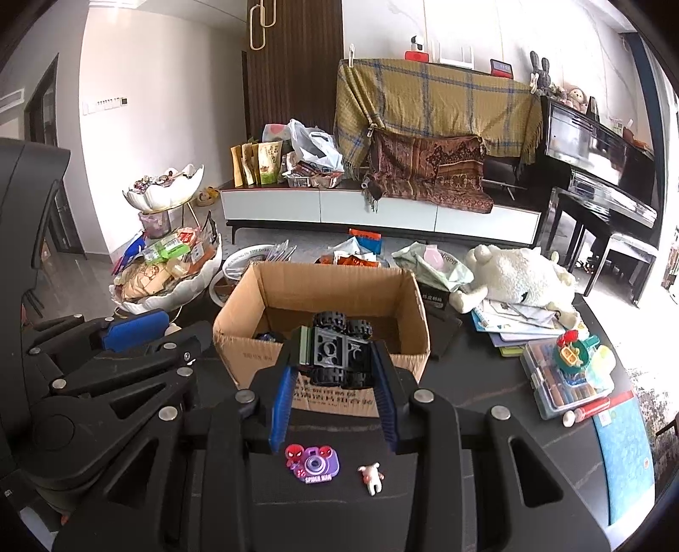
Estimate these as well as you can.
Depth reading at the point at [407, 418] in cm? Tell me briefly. From the lens, the point at [407, 418] is about 7 cm away.
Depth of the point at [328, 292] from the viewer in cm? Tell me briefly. The point at [328, 292] sits 37 cm from the camera.
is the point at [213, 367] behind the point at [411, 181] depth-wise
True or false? false
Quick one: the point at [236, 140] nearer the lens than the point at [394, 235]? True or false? false
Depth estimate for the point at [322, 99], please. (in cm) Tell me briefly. The point at [322, 99] sits 142 cm from the camera.
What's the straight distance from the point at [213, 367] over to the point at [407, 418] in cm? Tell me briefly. The point at [407, 418] lies at a distance from the point at [213, 367] of about 41 cm.
